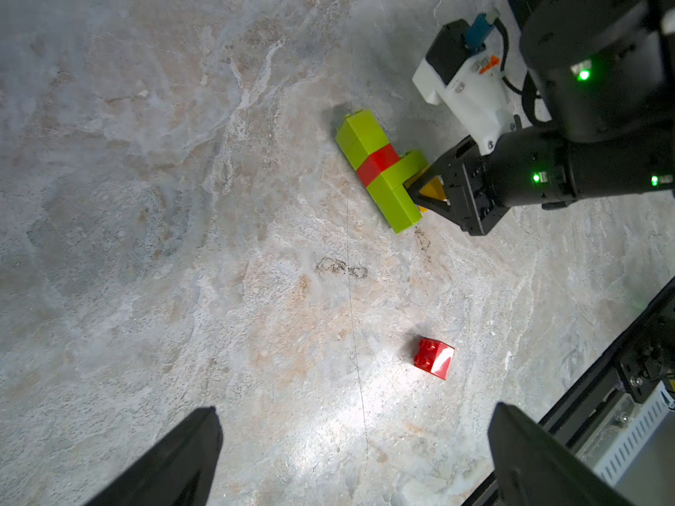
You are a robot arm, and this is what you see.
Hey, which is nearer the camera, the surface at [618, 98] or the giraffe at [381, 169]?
The surface at [618, 98] is the nearer one.
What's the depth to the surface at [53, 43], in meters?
It's roughly 0.258 meters from the lens.
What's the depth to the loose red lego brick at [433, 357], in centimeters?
It's 27.9 centimeters away.
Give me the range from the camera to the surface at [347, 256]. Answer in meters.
The camera is 0.299 meters from the surface at [347, 256].
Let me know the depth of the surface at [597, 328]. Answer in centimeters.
It's roughly 37.6 centimeters from the lens.
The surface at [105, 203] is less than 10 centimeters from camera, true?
no
